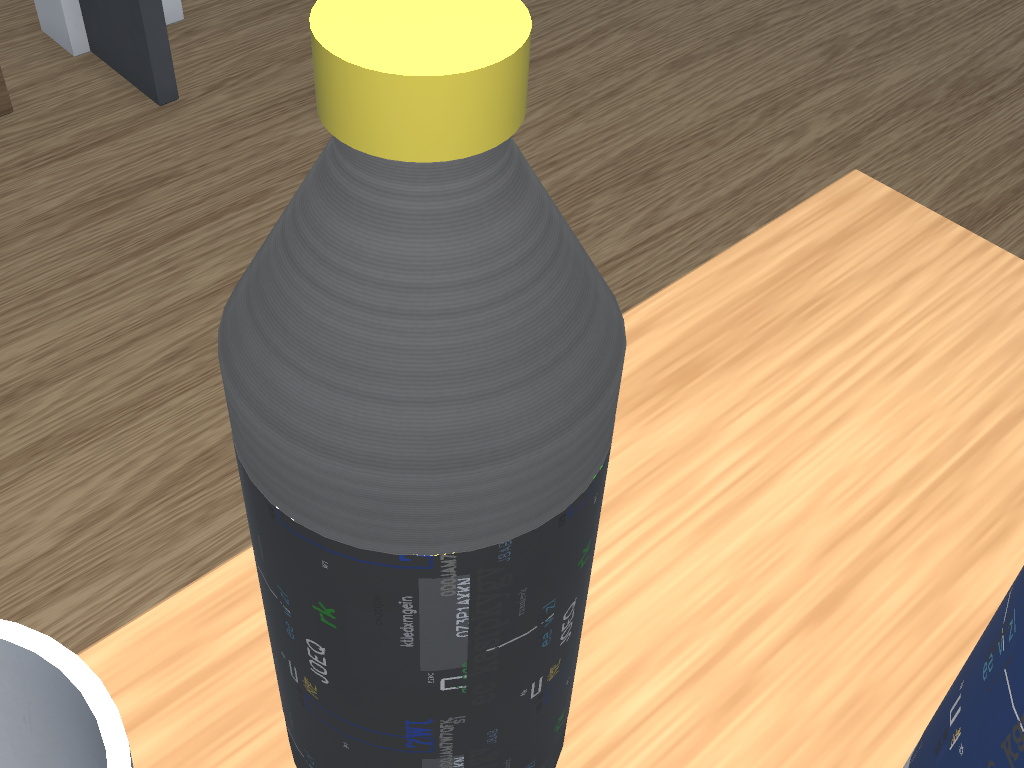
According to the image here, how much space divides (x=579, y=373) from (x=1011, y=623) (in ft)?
0.272

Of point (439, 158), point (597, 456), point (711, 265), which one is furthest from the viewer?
point (711, 265)

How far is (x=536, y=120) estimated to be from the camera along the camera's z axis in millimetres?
1818

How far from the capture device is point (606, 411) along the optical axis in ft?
0.620

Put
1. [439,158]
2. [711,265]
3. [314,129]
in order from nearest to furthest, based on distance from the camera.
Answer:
1. [439,158]
2. [711,265]
3. [314,129]

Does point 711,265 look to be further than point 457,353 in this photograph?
Yes

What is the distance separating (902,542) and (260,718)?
0.184 m

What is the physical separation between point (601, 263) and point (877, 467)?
1.237m

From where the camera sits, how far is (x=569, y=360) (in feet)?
0.588

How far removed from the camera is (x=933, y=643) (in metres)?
0.309

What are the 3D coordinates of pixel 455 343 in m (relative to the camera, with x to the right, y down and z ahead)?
(-0.008, -0.006, 0.168)

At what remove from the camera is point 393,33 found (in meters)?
0.154

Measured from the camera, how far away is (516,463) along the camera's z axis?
0.176 m

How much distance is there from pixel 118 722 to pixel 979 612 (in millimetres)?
241

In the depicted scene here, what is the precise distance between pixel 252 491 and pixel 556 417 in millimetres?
56

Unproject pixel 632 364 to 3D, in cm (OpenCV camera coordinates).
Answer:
(3.9, -0.6, 37.9)

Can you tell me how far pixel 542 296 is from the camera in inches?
6.86

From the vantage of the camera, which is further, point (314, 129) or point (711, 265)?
point (314, 129)

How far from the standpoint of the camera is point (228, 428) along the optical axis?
52.41 inches

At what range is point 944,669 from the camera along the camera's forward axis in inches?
11.93

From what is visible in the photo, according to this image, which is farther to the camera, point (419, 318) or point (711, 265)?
point (711, 265)

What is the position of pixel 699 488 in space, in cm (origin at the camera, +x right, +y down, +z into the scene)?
(5.5, 3.1, 34.3)

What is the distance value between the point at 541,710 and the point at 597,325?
9.5cm
